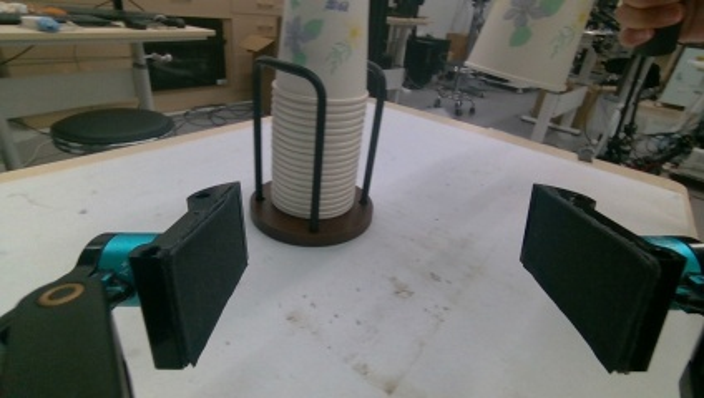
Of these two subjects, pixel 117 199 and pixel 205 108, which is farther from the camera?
pixel 205 108

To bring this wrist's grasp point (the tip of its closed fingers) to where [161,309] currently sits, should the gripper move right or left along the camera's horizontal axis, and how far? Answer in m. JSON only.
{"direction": "left", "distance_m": 0.044}

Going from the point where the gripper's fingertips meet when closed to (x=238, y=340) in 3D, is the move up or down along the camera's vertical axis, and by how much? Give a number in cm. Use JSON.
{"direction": "down", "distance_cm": 7.1}

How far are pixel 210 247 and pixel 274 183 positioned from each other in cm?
22.3

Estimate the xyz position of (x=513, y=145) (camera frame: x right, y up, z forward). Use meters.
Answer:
(0.253, 0.085, 0.563)

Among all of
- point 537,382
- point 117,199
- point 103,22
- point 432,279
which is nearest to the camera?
point 537,382

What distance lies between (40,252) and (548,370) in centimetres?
33.2

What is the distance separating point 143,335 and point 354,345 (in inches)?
4.56

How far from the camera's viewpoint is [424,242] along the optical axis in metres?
0.301

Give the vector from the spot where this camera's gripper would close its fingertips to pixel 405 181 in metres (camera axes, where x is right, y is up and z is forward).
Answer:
(0.050, 0.027, 0.289)

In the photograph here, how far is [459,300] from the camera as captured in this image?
0.801 feet

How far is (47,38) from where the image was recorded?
3.455 feet

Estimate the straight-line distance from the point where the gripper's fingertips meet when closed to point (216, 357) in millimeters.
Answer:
134

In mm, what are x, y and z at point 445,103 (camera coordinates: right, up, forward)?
(934, 956, 3601)

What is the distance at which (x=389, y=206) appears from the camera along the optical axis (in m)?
0.350

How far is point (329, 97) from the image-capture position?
9.73 inches

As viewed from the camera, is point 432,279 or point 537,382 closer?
point 537,382

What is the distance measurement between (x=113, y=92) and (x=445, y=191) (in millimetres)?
1999

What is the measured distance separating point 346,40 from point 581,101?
3561 mm

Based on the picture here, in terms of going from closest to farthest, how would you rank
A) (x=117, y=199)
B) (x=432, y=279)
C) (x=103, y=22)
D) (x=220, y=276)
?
(x=220, y=276), (x=432, y=279), (x=117, y=199), (x=103, y=22)

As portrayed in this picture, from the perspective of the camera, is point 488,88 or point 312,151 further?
point 488,88

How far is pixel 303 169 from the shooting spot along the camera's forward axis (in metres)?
0.273

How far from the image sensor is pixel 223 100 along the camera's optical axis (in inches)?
113.27

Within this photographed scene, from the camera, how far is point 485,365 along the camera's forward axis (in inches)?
7.89

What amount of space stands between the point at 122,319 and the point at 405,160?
1.130 ft

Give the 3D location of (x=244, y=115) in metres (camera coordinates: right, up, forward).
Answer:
(-0.817, 0.638, 2.736)

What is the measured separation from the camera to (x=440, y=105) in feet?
11.649
